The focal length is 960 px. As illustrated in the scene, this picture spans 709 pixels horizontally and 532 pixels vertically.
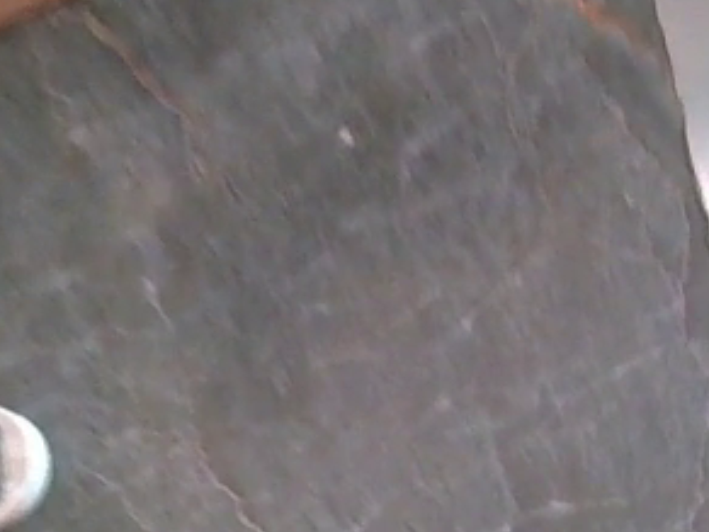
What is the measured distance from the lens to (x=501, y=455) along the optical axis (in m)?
0.195

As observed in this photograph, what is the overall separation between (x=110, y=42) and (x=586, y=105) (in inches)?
4.53

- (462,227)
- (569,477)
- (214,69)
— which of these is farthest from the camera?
(214,69)

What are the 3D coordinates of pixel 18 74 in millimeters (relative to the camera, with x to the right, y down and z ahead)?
(-82, -46, 241)

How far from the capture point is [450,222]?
213mm

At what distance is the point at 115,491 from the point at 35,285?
5.2cm

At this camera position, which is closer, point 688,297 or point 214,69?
point 688,297

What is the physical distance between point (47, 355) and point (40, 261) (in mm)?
23

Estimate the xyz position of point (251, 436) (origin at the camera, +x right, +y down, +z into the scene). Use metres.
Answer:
(-0.022, 0.037, 0.203)

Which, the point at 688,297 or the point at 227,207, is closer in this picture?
the point at 688,297

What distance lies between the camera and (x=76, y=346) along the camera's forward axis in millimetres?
215

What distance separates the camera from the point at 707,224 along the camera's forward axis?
0.205 m

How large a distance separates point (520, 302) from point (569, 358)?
0.63 inches

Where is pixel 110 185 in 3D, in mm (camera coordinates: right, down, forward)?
(-57, -18, 227)

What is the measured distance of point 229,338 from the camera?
0.693ft

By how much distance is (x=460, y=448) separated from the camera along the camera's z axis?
196 mm

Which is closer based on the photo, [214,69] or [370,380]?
[370,380]

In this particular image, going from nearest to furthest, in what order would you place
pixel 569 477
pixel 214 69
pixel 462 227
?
pixel 569 477 → pixel 462 227 → pixel 214 69

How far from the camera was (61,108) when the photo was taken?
236 mm

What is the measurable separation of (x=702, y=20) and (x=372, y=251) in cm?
9.2

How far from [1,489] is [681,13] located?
18.3 cm

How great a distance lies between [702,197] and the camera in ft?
0.677

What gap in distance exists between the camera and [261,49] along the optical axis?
23.4 centimetres
